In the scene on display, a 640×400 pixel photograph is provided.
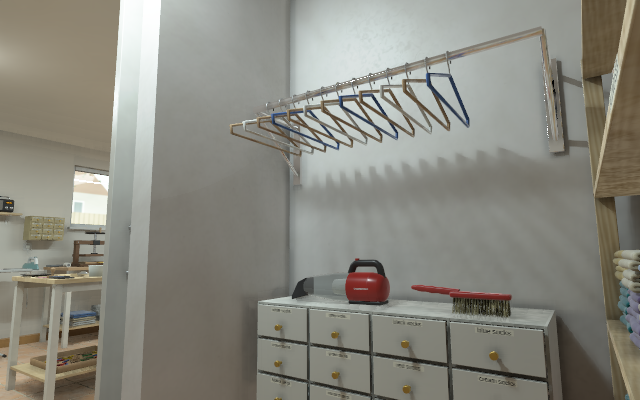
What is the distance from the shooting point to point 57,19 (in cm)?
239.2

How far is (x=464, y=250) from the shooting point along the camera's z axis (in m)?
1.332

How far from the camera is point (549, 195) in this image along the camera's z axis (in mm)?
1209

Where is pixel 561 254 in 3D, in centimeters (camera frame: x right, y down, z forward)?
(72.6, 16.4, 117.5)

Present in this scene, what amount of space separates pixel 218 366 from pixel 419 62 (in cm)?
120.7

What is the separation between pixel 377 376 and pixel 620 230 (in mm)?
804

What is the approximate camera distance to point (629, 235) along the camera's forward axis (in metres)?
1.090

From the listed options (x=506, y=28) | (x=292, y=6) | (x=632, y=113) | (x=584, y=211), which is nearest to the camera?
(x=632, y=113)

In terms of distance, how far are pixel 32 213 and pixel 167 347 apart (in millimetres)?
4624

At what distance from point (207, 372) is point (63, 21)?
2.341 metres

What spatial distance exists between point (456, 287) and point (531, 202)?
0.368m

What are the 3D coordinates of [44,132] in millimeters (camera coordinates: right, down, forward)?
(-3259, -799, 4621)

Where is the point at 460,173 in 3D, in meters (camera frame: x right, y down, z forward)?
(0.491, -0.093, 1.366)

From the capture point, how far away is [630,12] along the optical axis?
241 millimetres

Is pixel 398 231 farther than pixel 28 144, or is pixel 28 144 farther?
pixel 28 144

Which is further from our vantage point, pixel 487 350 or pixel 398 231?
pixel 398 231

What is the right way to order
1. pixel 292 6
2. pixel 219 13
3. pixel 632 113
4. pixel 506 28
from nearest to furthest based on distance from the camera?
pixel 632 113 → pixel 506 28 → pixel 219 13 → pixel 292 6

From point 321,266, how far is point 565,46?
1.158 m

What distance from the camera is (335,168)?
65.31 inches

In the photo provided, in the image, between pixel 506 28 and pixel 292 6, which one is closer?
pixel 506 28

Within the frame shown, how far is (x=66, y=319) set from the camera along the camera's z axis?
4363 mm

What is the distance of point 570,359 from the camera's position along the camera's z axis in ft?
3.725

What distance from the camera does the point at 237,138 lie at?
60.37 inches
